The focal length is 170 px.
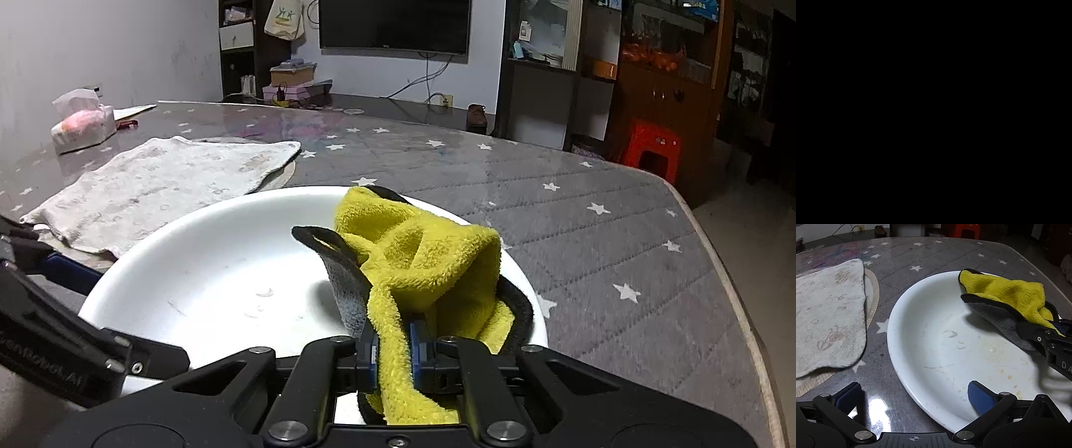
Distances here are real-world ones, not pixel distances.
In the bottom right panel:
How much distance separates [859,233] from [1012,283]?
84.17 inches

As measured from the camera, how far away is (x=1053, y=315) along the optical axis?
0.186 m

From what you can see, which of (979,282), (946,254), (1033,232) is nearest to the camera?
(979,282)

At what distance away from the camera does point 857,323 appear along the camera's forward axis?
7.77 inches

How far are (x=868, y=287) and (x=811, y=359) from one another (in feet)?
0.495

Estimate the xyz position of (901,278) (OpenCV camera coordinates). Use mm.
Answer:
(-54, -98, 281)

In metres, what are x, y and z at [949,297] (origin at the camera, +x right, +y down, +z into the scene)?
(0.020, -0.050, 0.223)

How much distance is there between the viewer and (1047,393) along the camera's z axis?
16.2 cm

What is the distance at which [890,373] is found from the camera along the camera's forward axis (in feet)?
0.534

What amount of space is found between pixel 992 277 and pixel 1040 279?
260 mm

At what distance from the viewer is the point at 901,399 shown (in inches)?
5.77

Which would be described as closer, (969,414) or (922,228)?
(969,414)

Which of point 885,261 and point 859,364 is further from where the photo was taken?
point 885,261

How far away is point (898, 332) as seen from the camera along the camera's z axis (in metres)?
0.147

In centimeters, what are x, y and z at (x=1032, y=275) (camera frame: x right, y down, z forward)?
(25.7, -15.5, 37.3)

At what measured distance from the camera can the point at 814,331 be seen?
7.46 inches

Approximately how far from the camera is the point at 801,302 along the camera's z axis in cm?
22.9

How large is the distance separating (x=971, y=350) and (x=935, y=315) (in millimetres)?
61

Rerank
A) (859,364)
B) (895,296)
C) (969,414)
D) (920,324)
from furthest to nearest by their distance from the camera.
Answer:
(895,296), (920,324), (859,364), (969,414)

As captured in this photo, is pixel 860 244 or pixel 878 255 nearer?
pixel 878 255

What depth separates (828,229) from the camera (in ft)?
5.222

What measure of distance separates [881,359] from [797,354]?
0.367 feet

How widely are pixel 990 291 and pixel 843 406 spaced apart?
20.3cm
